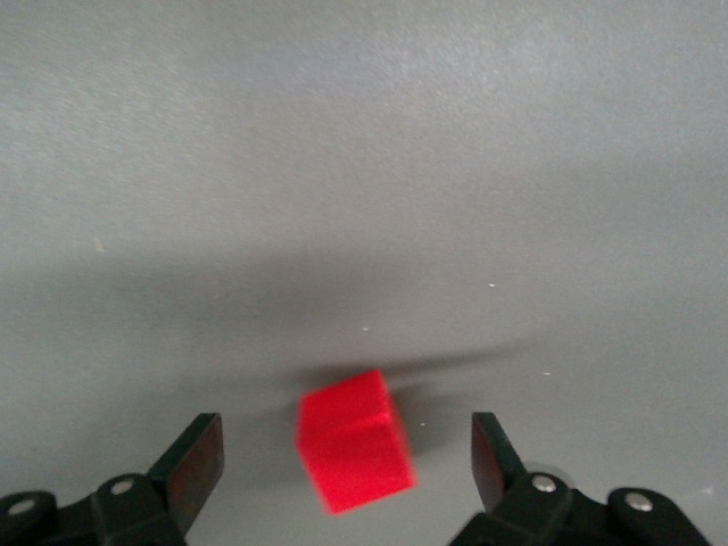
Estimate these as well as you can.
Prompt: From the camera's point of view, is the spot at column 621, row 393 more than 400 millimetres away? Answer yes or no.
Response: No.

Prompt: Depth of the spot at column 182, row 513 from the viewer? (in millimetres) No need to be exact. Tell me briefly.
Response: Somewhere near 120 millimetres.

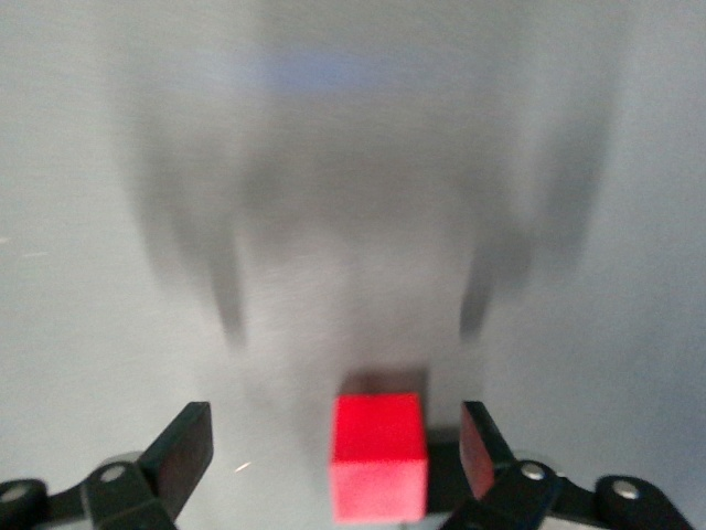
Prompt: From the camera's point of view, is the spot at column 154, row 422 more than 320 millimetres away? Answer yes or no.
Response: No.

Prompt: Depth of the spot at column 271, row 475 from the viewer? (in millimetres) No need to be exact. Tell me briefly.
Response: Somewhere near 203 millimetres.

